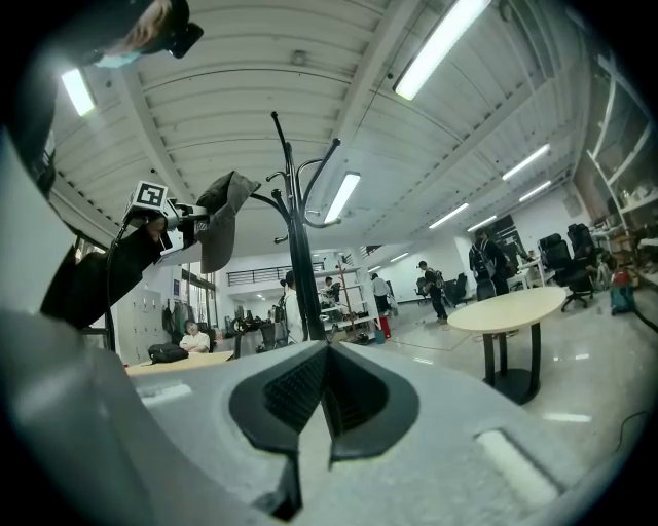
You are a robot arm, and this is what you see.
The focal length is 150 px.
Which of the point at [460, 265] or the point at [195, 337] is the shorter distance from the camera?
Answer: The point at [195, 337]
Which lies at a shorter distance from the camera: the point at [261, 245] or the point at [319, 196]?
Answer: The point at [319, 196]
Depth reading at the point at [364, 330] (feet)?
Answer: Roughly 12.3ft
Which has the larger depth value, the point at [457, 221] or the point at [426, 178]?
Answer: The point at [457, 221]
Estimate the real-world distance between the point at [426, 178] and the point at [460, 265]. I need it in feet.
Answer: Roughly 10.5ft
